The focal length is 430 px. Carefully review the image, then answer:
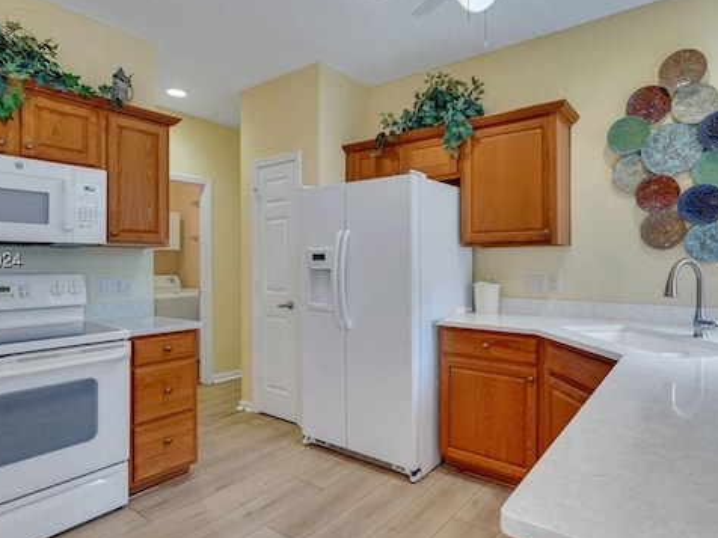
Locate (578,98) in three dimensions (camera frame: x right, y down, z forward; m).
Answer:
(1.43, -1.11, 2.71)

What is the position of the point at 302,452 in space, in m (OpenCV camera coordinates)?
(-0.37, 1.25, 2.98)

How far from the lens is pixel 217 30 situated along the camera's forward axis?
9.71 ft

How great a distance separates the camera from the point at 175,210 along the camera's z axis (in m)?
6.00

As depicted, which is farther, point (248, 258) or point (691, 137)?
point (248, 258)

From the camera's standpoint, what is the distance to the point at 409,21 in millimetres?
2751

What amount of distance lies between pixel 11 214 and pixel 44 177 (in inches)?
9.4

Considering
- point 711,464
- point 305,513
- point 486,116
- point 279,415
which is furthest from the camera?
point 279,415

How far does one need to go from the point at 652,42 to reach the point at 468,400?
7.88 ft

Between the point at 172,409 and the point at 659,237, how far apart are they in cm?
298

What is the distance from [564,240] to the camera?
105 inches

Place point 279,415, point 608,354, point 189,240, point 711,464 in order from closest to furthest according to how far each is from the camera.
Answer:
point 711,464
point 608,354
point 279,415
point 189,240

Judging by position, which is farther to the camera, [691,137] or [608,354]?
[691,137]

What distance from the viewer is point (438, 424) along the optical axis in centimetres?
272

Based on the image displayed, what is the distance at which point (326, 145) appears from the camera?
3.40m

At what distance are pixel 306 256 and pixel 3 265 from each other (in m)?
1.64

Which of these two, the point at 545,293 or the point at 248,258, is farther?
the point at 248,258

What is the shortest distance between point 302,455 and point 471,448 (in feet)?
3.70

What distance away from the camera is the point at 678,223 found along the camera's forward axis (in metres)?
2.34

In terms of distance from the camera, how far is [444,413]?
2655 mm

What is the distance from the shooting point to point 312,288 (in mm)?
3025

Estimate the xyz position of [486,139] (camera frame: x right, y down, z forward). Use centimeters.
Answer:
(84, -85, 277)

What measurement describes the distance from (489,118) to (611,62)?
0.82 metres
